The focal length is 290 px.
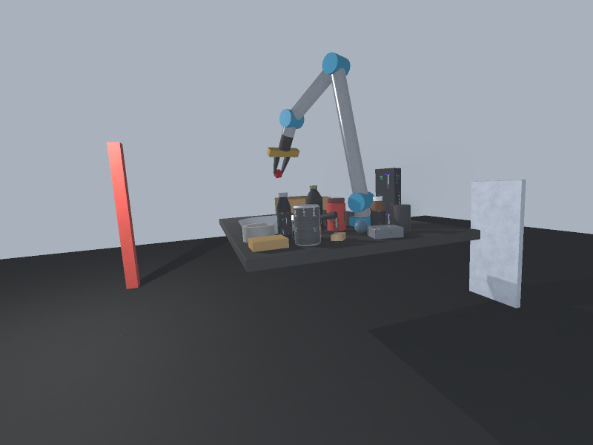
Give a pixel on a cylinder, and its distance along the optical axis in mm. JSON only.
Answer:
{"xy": [402, 216], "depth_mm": 905}

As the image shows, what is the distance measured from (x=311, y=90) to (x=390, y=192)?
0.52 meters

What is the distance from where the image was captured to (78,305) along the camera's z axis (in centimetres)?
231.4

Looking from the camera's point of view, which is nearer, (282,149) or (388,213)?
(388,213)

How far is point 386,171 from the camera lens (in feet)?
3.23

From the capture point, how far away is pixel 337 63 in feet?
3.45

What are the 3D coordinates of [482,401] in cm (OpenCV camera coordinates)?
(70.6, 67.8, 110.3)

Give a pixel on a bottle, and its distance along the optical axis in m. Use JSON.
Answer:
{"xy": [377, 212], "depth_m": 0.944}

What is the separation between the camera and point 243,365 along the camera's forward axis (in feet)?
4.63

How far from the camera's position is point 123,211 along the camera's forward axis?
8.380ft

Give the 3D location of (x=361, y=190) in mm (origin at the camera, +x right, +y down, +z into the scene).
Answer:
(238, -118, 1070)

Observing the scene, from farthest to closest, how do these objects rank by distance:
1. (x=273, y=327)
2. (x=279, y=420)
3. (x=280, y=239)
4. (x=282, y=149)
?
(x=273, y=327), (x=282, y=149), (x=279, y=420), (x=280, y=239)

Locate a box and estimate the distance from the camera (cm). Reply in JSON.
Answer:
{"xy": [268, 242], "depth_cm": 76.9}

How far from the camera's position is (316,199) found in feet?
3.61

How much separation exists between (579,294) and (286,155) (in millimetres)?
2252

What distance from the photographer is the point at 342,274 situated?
2.73 m

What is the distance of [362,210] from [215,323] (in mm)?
1305

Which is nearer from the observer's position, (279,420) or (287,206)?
(287,206)

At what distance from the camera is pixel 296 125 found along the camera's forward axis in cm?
124.6

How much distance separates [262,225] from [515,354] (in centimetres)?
136.6
